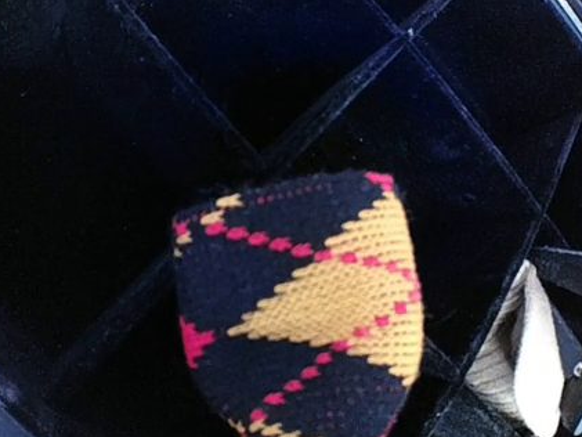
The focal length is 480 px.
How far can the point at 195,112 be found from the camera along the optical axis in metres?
0.120

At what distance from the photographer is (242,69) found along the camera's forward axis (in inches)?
7.21

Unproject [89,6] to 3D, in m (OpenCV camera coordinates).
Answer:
(-0.057, -0.058, 0.115)

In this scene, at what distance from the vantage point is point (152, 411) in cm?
14.3

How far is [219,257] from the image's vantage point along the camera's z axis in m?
0.069

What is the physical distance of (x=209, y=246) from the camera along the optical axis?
2.72 inches

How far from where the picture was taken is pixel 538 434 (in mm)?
155

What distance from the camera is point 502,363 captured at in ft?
0.490

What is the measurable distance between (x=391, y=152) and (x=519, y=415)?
0.379ft

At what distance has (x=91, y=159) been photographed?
0.505ft

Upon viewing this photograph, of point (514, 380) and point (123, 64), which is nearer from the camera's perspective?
point (123, 64)

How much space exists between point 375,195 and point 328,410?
0.032 m

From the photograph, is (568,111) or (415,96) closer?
(415,96)

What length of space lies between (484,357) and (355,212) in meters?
0.110

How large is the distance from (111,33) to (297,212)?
8.6 cm

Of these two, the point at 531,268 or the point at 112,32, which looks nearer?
the point at 112,32

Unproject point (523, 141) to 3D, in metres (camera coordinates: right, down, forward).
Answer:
(0.118, -0.037, 0.219)
